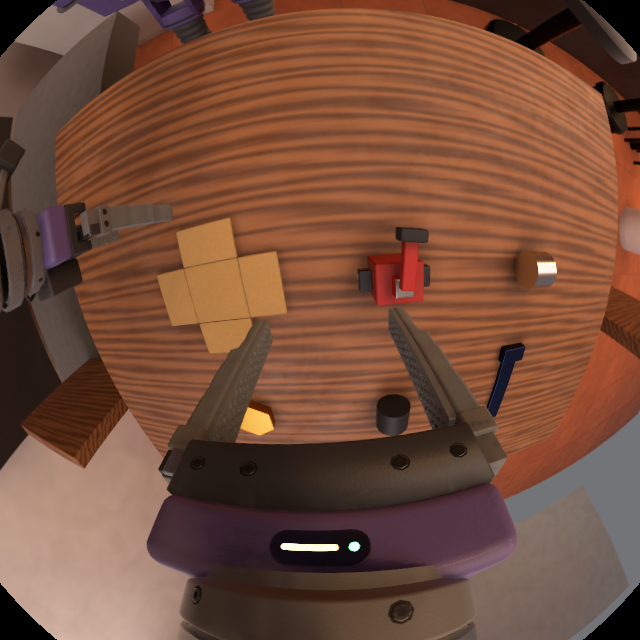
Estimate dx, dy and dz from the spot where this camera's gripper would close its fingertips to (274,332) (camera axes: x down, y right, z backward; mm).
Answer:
(13, -67, -162)

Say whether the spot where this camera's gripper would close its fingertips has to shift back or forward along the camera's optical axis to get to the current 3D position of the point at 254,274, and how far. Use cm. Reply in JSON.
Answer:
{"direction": "forward", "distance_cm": 12.4}

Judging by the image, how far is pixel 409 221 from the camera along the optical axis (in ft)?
0.87

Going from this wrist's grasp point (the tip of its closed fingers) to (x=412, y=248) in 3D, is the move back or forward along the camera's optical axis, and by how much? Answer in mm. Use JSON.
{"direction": "forward", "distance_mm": 33}

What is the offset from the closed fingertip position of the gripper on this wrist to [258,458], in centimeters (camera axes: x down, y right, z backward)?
(3.2, -2.2, 11.2)

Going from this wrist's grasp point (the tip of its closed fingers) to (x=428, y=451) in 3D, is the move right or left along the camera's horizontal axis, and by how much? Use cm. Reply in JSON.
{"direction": "right", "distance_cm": 2.0}

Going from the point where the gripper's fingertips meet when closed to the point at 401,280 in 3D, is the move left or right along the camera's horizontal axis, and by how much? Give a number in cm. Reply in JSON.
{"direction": "right", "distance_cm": 6.8}

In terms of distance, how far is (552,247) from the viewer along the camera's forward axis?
0.849 feet

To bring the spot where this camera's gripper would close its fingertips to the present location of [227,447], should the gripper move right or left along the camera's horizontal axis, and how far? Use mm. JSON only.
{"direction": "left", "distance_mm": 32}

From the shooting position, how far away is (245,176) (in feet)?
0.82

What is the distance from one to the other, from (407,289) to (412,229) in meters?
0.06

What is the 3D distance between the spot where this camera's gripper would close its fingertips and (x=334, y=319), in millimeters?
153

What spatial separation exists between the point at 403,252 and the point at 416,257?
0.50 inches

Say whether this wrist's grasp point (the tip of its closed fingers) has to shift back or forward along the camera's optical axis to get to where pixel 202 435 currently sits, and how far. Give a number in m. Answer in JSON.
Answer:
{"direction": "back", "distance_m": 0.094}

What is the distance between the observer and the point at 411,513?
37mm

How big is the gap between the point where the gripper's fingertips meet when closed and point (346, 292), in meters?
0.14

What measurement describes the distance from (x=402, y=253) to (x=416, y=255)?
1.3 cm

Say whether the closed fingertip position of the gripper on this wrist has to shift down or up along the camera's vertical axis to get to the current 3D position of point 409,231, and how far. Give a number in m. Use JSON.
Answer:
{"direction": "up", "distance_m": 0.077}

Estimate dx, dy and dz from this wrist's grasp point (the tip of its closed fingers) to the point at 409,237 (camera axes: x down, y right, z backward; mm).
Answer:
(-72, 68, -22)

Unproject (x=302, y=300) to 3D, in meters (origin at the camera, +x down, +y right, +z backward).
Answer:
(-0.024, -0.022, -0.311)
